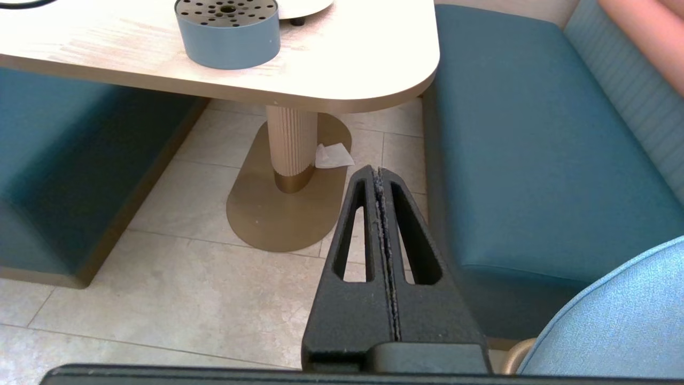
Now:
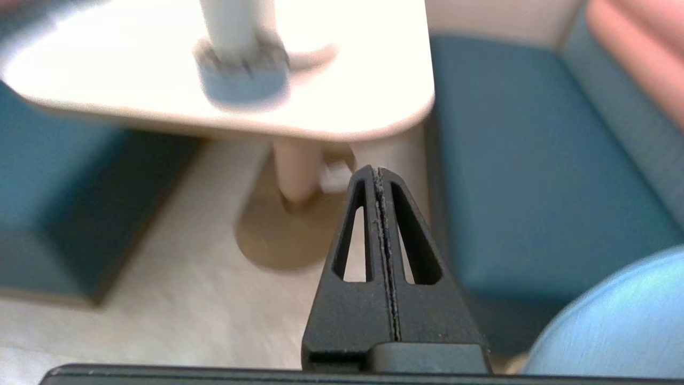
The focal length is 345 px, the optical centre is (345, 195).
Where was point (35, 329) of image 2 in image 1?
[18, 307]
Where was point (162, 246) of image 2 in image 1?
[150, 223]
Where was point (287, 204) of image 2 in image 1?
[280, 181]
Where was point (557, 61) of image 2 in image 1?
[561, 35]
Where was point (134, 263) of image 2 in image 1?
[121, 241]
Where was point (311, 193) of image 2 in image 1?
[305, 169]
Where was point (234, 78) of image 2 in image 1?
[220, 37]
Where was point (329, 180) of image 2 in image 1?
[325, 156]
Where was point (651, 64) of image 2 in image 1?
[663, 37]
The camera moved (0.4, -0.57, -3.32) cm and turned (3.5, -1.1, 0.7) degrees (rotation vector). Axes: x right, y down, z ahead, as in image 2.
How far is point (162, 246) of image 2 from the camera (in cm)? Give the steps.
Same point in image 1: (150, 223)
Lens distortion: small
With the camera's turn undone = (150, 223) rotated by (-3.5, 1.1, -0.7) degrees = (158, 246)
Shift in x = 158 - 162 = -4 px, too small to triangulate
Depth by eye: about 115.4 cm
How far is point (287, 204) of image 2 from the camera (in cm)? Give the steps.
Same point in image 1: (280, 181)
Lens distortion: small
With the camera's turn undone = (280, 181) rotated by (-3.5, 1.1, -0.7) degrees = (287, 203)
Shift in y = 203 - 204 = -1 px, too small to triangulate
Depth by eye: about 126.4 cm
